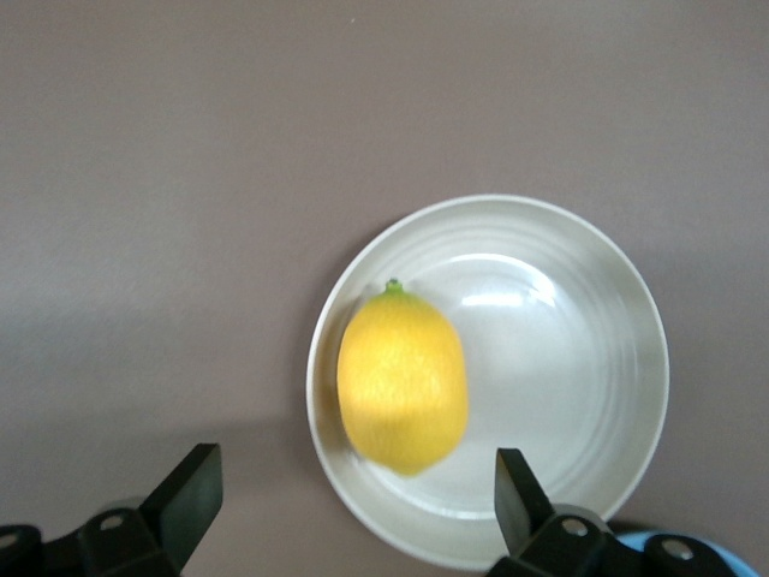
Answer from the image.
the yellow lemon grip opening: 5.8cm
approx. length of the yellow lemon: 8.9cm
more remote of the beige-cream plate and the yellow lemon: the beige-cream plate
